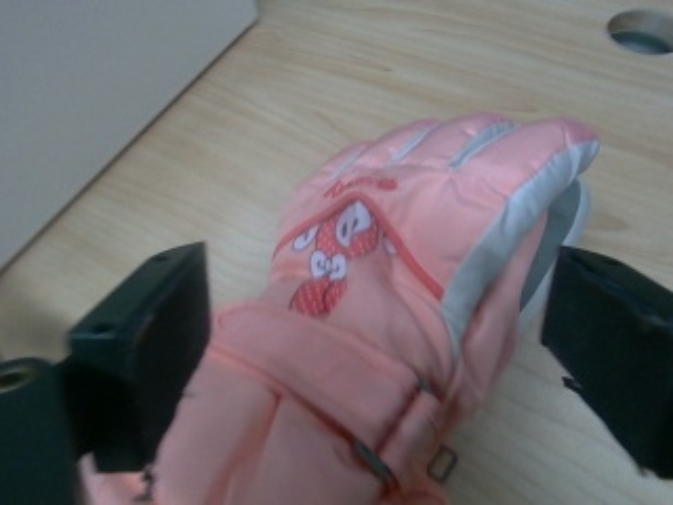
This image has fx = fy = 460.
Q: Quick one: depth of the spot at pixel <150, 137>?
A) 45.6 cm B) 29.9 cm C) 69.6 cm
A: B) 29.9 cm
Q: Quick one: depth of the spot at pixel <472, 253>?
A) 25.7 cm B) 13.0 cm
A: B) 13.0 cm
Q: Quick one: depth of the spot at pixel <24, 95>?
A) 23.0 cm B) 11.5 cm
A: A) 23.0 cm
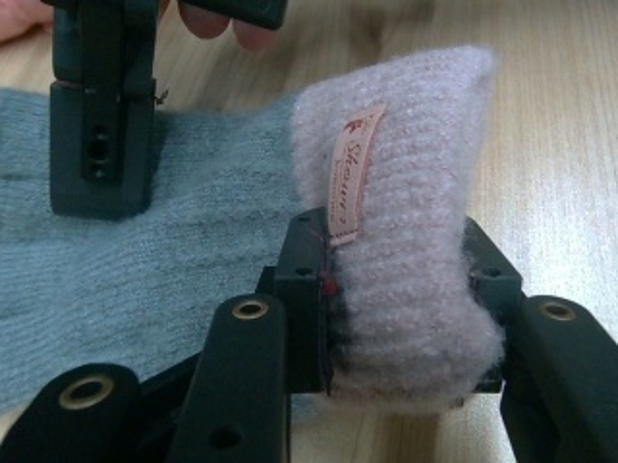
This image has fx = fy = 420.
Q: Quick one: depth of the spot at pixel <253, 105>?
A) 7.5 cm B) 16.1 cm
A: B) 16.1 cm
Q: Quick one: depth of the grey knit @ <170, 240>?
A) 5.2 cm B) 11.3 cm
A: B) 11.3 cm
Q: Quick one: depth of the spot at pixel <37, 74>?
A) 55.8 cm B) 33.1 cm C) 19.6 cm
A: C) 19.6 cm
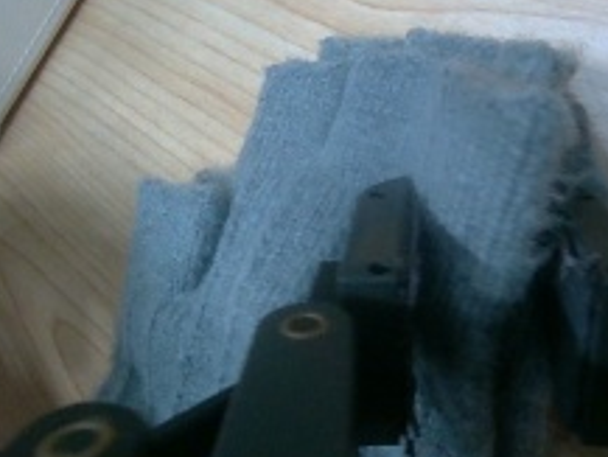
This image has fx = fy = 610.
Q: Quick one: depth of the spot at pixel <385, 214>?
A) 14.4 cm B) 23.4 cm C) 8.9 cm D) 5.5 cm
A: C) 8.9 cm
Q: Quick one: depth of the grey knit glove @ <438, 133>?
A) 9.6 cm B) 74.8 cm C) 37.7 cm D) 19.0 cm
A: A) 9.6 cm
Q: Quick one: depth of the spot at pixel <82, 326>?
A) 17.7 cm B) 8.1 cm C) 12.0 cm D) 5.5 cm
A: A) 17.7 cm
